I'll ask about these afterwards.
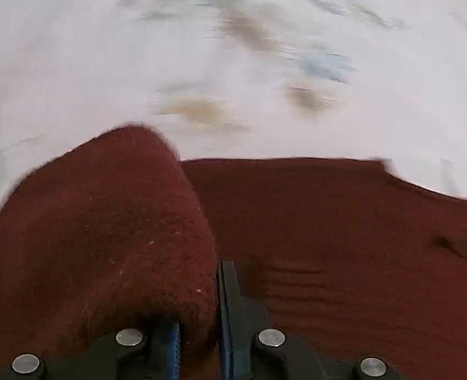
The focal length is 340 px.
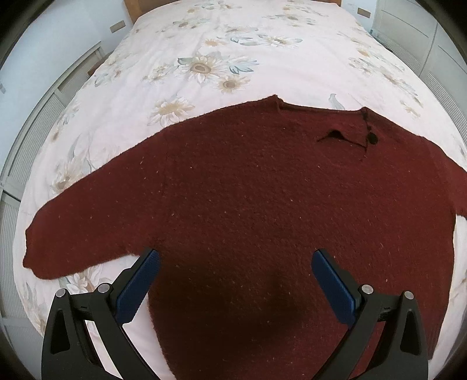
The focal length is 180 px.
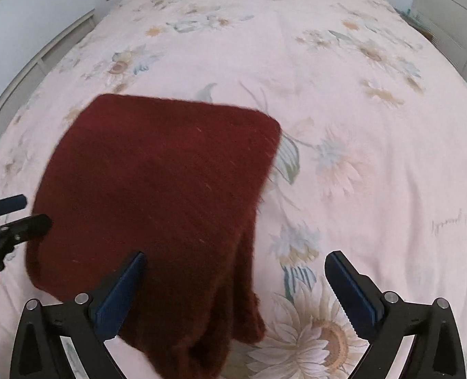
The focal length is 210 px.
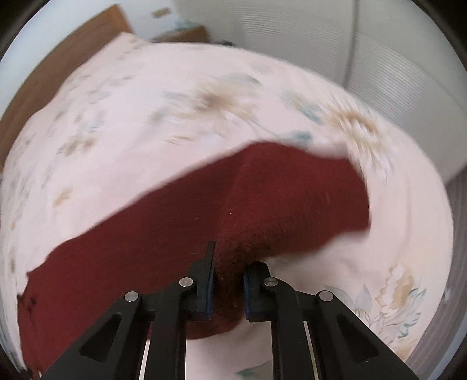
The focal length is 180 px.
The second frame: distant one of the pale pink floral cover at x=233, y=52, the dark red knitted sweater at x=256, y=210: pale pink floral cover
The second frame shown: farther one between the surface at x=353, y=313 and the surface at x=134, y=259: surface at x=134, y=259
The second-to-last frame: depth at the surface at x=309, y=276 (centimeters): 17
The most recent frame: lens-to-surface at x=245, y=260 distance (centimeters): 9
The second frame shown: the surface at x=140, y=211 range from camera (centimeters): 20
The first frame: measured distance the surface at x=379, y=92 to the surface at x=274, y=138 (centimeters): 22
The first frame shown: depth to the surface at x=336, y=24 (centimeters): 55
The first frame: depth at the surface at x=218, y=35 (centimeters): 45
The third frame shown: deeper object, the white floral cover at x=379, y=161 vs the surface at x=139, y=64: surface at x=139, y=64
